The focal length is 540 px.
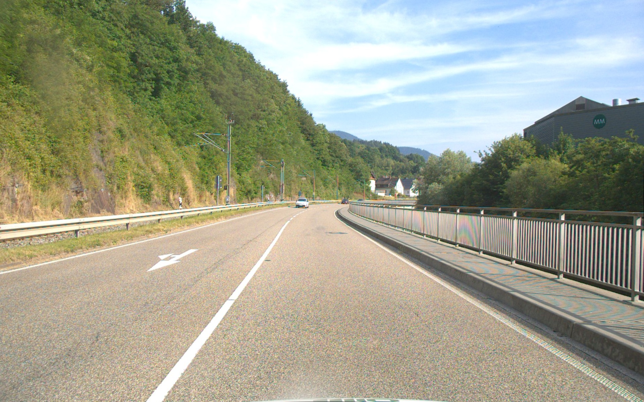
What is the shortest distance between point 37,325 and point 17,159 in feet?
81.4

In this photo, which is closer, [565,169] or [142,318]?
[142,318]

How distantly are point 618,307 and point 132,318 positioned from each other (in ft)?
20.2

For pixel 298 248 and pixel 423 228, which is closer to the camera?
pixel 298 248

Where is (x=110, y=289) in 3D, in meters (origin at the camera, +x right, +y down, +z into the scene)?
(-3.53, 1.42, 8.81)

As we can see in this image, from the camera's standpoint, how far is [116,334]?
5.90 meters

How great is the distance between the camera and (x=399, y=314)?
23.6 feet

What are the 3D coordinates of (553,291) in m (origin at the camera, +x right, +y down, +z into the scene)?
(3.47, 1.37, 8.30)

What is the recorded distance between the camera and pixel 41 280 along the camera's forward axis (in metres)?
9.53

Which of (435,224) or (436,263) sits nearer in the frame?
(436,263)

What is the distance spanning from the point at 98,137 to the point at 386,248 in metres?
31.1

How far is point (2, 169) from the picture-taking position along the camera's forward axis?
85.9 feet

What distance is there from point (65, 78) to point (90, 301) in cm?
3560

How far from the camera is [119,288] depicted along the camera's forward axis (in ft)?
29.0

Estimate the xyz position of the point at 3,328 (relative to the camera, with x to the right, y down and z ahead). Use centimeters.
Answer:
(-364, 140, 609)

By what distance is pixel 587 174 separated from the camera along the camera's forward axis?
59393 millimetres

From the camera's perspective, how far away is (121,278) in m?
9.96

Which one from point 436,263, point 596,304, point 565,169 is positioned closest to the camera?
point 596,304

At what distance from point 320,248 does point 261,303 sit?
9451 mm

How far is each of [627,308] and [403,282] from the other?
158 inches

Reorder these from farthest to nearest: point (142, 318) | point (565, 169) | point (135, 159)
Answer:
point (565, 169) > point (135, 159) > point (142, 318)

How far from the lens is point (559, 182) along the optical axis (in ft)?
188

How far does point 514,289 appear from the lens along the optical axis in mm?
8396
